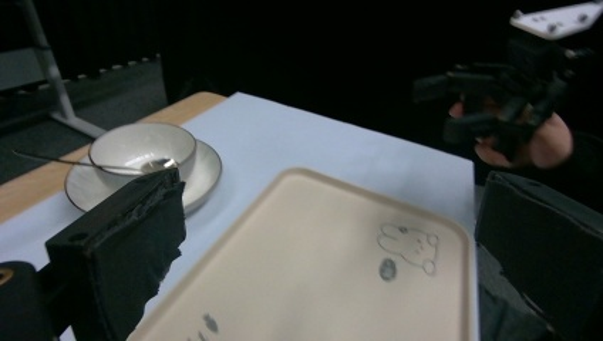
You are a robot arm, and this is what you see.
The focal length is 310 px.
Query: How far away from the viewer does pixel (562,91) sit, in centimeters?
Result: 28.4 cm
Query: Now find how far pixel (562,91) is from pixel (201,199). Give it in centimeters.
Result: 38.9 cm
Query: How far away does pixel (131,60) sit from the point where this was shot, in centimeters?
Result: 239.2 cm
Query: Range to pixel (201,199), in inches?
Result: 14.6 in
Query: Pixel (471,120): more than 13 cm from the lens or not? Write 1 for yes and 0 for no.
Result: 1
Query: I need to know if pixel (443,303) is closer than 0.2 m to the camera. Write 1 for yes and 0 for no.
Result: 0
